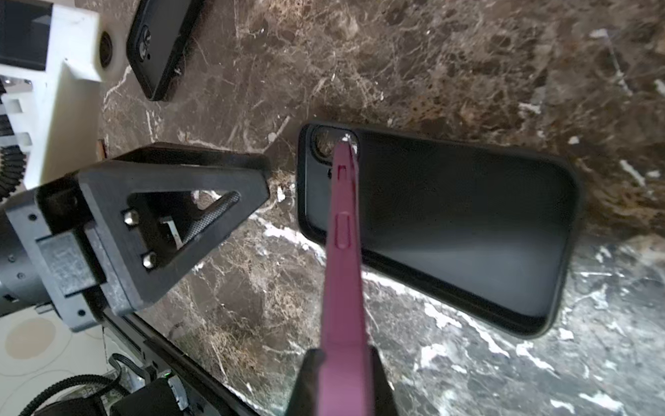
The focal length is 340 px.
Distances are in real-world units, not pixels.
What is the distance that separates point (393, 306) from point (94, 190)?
0.16 m

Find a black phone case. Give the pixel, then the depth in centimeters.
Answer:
[451, 224], 16.4 centimeters

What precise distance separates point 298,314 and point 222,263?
10.1 centimetres

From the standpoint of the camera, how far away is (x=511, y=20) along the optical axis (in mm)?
130

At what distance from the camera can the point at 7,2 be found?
15.3 centimetres

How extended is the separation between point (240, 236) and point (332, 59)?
0.534ft

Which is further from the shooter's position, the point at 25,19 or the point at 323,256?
the point at 323,256

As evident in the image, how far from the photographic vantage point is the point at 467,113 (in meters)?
0.15

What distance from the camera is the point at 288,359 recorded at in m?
0.28

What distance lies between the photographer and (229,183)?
17.5cm

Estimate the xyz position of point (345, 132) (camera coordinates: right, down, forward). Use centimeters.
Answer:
(0.8, -4.3, 19.7)

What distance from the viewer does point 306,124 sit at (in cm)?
21.6

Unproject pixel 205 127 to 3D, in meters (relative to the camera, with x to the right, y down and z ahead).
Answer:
(-0.113, -0.068, 0.300)

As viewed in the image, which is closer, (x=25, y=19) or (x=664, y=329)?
(x=664, y=329)

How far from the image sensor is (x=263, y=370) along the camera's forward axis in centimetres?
30.4

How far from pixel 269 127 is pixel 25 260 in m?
0.15

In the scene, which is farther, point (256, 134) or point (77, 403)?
point (77, 403)

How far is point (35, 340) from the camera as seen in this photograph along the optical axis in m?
0.56
